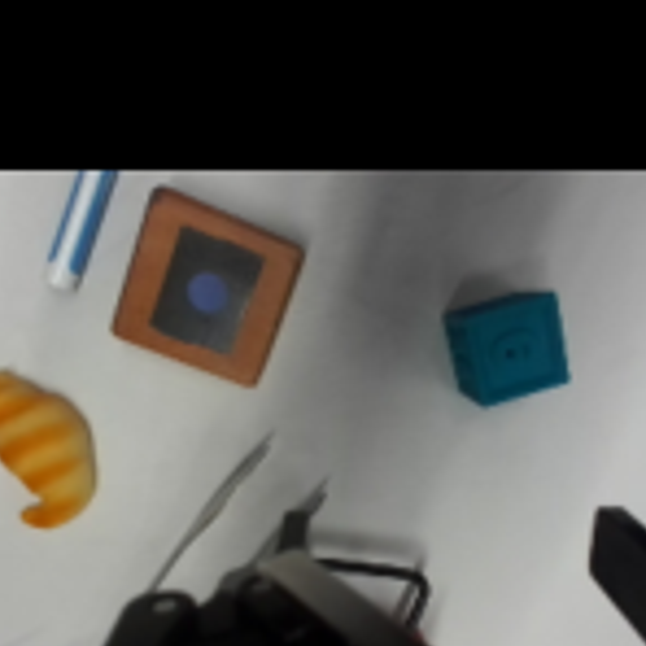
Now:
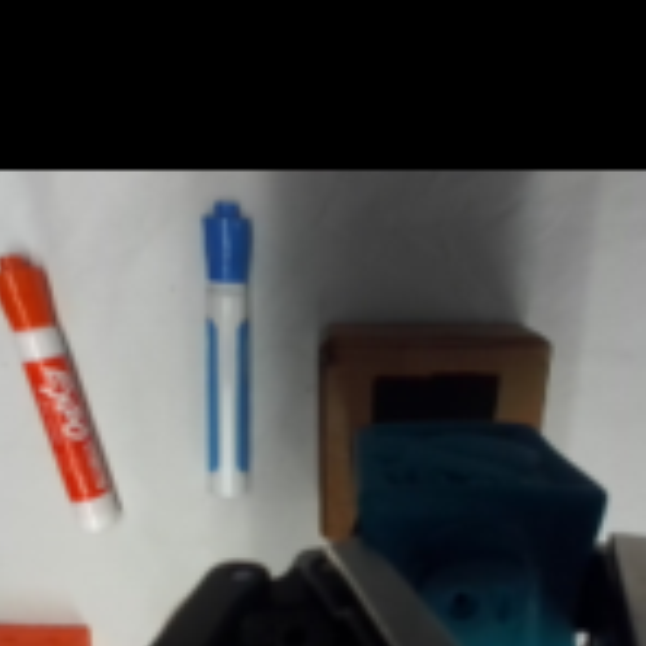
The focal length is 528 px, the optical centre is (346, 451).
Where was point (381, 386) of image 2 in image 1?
[185, 234]
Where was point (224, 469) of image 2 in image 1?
[59, 262]
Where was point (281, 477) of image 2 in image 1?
[103, 296]
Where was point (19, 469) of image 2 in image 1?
out of view
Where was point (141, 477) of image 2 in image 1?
out of view
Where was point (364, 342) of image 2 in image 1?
[183, 199]
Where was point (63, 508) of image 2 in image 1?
out of view
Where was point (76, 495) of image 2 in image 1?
out of view
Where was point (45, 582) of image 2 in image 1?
out of view
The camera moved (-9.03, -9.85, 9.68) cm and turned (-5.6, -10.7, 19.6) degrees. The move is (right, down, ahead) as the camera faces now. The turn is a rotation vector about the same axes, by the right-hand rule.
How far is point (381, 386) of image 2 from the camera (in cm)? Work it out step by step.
Same point in image 1: (185, 234)
Lens distortion: small
Corrected for the turn = (185, 234) rotated by (5.6, 10.7, -19.6) degrees = (212, 236)
Shift in x = 212 - 381 = -169 px
Pixels from centre = 212 - 346 = -134 px
Depth = (focal length · move right - pixels from centre · move ahead) / shift = (528 · (-9.03) - (-134) · 9.68) / (-169) = (-4767.84 - (-1297.12)) / (-169) = -3470.72 / (-169) = 20.5 cm
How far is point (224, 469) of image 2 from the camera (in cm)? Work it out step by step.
Same point in image 1: (59, 262)
Lens distortion: small
Corrected for the turn = (59, 262) rotated by (5.6, 10.7, -19.6) degrees = (118, 309)
Shift in y = 309 - 469 = -160 px
Pixels from centre = 309 - 451 = -142 px
Depth = (focal length · move down - pixels from centre · move ahead) / shift = (528 · (-9.85) - (-142) · 9.68) / (-160) = (-5200.8 - (-1374.56)) / (-160) = -3826.24 / (-160) = 23.9 cm
